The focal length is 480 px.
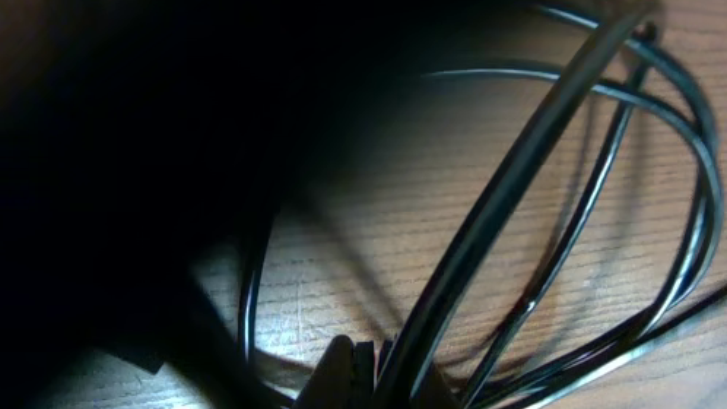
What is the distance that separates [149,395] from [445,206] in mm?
96

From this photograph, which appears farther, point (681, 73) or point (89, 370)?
point (681, 73)

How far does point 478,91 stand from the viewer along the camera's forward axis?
12.9 cm

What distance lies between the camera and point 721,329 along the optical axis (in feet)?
0.735

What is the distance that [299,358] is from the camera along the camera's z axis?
14.0cm

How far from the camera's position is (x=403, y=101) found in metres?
0.123

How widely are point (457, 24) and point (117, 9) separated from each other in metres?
0.078

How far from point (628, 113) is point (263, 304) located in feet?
0.425

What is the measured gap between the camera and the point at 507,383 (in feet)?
0.586

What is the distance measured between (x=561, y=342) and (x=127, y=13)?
17.7cm

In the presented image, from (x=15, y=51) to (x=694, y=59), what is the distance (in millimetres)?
191

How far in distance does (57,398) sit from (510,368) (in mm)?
143

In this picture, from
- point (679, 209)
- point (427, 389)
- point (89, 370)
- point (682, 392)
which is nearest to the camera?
point (427, 389)

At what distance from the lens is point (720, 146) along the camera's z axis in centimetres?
17.6

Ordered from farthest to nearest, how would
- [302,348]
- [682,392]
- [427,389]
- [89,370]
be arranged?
[682,392], [302,348], [89,370], [427,389]

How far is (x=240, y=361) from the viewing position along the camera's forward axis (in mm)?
133

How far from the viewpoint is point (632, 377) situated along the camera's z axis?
21.0 cm

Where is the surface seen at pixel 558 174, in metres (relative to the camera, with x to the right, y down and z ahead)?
(0.063, -0.010, 0.150)

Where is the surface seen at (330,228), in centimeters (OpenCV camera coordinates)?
(-0.9, 0.6, 12.8)

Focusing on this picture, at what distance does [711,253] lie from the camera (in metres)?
0.198

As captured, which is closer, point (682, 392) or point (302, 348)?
point (302, 348)

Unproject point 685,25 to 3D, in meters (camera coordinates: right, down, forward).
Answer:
(0.104, -0.058, 0.148)

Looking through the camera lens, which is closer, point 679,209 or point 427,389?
point 427,389
